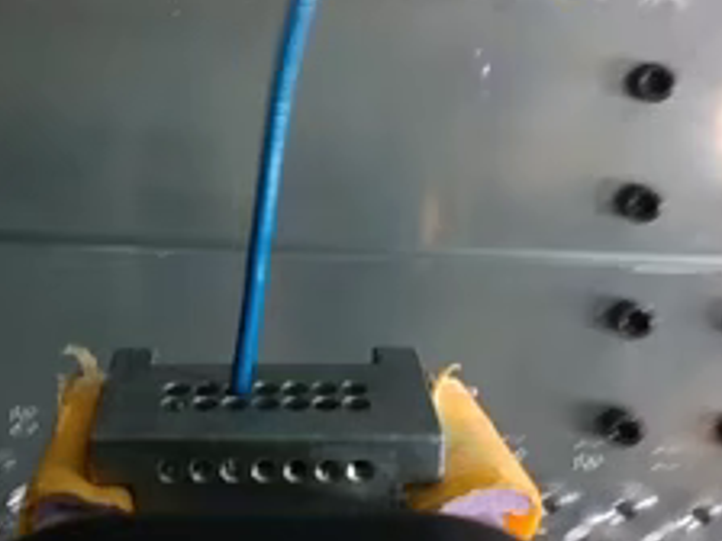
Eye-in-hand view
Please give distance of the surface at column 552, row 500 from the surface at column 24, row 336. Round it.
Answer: Around 0.16 meters.
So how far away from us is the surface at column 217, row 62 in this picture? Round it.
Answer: Around 0.25 meters.
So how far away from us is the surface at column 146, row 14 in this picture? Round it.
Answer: Around 0.25 meters.
